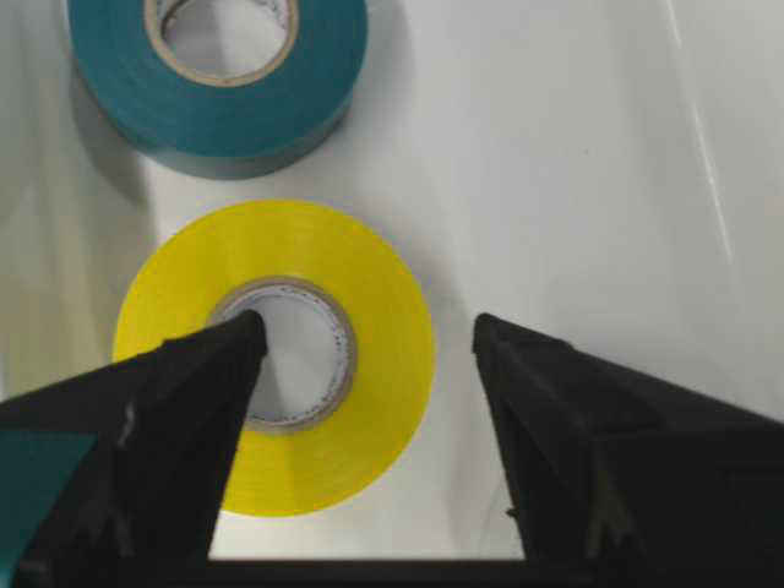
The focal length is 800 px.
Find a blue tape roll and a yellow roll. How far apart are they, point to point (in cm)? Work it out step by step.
Blue tape roll: at (205, 129), depth: about 19.4 cm
Yellow roll: at (298, 472), depth: about 18.5 cm
Difference across the image: about 8.5 cm
Depth difference = 19.4 - 18.5 = 0.9 cm
Total distance = sqrt(difference across the image^2 + depth difference^2) = sqrt(8.5^2 + 0.9^2) = 8.5 cm
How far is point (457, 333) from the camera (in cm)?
21.6
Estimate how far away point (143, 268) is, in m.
0.185
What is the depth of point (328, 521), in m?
0.204
